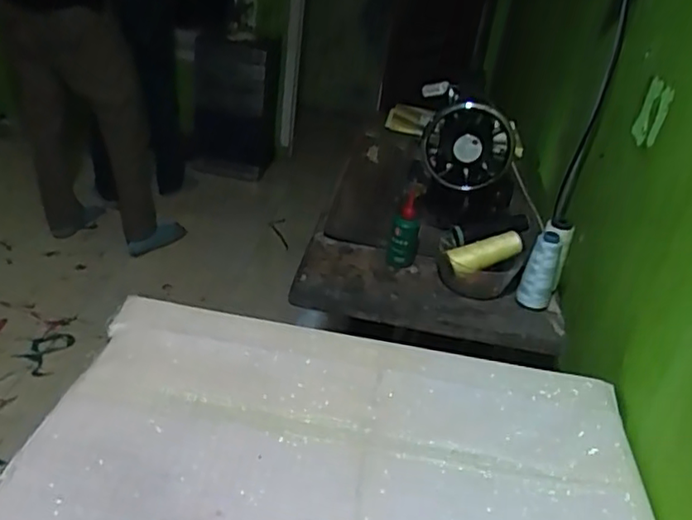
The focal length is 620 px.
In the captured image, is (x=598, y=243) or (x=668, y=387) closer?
(x=668, y=387)

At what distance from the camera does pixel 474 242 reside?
884mm

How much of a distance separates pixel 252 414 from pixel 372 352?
0.171 metres

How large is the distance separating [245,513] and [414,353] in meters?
0.289

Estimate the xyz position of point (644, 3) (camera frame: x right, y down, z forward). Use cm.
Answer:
(39.4, -33.8, 82.4)

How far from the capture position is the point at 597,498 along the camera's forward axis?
0.611 meters

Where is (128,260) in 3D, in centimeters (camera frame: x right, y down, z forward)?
(-78.8, 0.2, 226.5)

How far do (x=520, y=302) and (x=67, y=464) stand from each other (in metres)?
0.601

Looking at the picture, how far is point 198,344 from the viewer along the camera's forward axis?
2.413 feet

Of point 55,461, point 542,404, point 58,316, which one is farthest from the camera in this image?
point 58,316

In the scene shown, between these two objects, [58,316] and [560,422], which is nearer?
[560,422]

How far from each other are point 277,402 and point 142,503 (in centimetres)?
17.1

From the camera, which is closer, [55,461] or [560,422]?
[55,461]

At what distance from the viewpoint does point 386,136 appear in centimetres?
133.3

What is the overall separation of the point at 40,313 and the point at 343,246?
1319mm

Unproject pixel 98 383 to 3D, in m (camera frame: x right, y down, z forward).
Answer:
(-0.265, 0.133, 0.670)

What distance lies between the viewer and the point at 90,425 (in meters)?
0.619

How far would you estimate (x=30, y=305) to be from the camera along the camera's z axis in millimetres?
1908

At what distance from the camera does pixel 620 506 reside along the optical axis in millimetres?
601

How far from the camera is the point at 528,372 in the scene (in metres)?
0.750

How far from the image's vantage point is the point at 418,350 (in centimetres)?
76.5

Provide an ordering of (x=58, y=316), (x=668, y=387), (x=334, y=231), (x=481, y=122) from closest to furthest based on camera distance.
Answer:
(x=668, y=387), (x=481, y=122), (x=334, y=231), (x=58, y=316)

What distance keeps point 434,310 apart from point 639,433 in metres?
0.299
